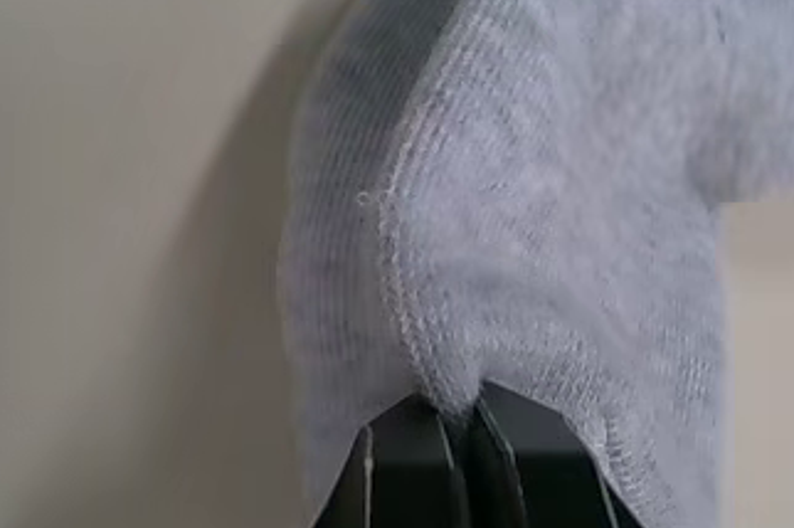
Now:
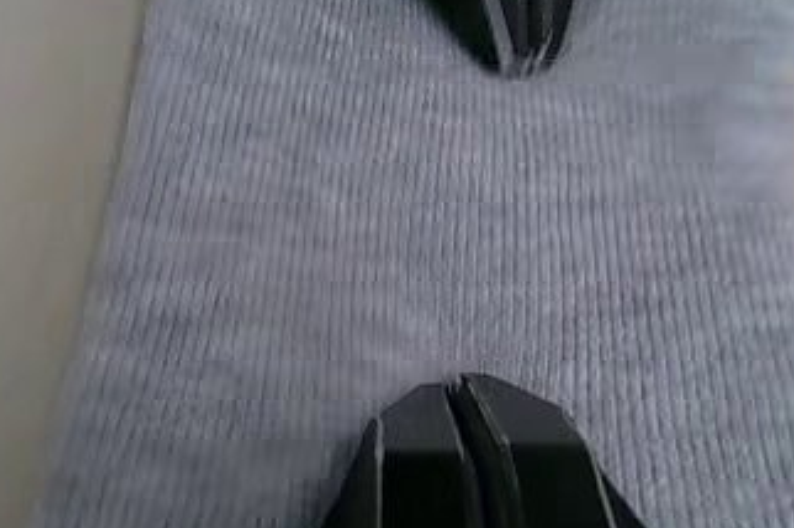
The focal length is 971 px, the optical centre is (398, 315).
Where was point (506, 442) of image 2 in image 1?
on the gripper
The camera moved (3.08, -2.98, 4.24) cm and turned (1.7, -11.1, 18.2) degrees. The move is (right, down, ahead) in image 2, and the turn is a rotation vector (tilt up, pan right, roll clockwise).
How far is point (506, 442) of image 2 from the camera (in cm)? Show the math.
In image 1: it moves with the camera, so can't triangulate
Estimated depth: about 7.3 cm
